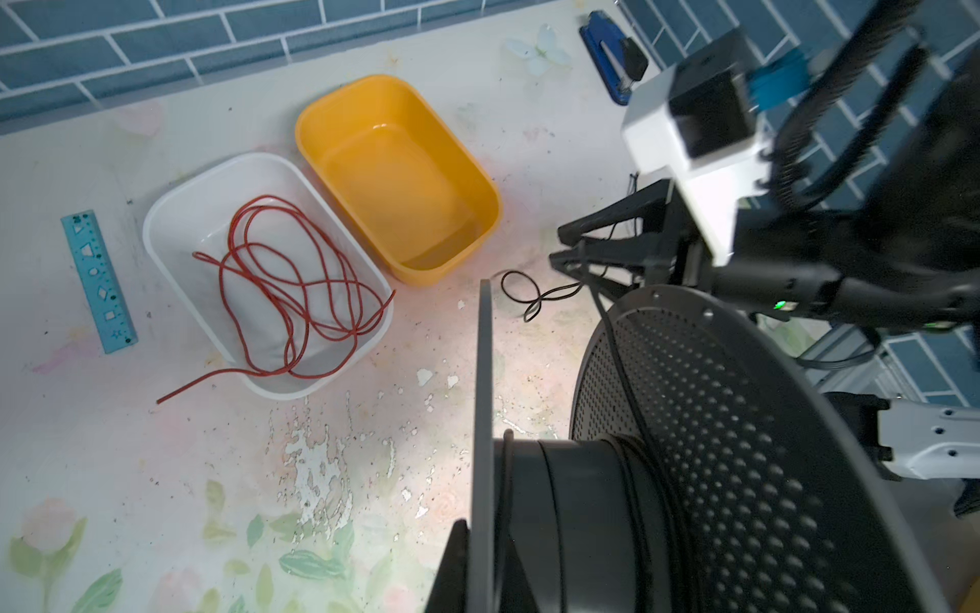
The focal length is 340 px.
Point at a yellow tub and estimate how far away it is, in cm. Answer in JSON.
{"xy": [420, 198], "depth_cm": 47.3}
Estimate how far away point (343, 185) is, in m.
0.453
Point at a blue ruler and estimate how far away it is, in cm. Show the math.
Location: (107, 303)
Opposite edges: (76, 214), (122, 347)
Apparent size = √((122 - 76)² + (347 - 214)²) = 141 px
Actual size ≈ 16.0 cm
Distance = focal length · actual size / apparent size = 340 · 16.0 / 141 = 38.6 cm
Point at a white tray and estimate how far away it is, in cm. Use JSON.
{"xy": [185, 226], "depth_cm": 37.8}
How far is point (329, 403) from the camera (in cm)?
39.6
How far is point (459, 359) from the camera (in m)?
0.436
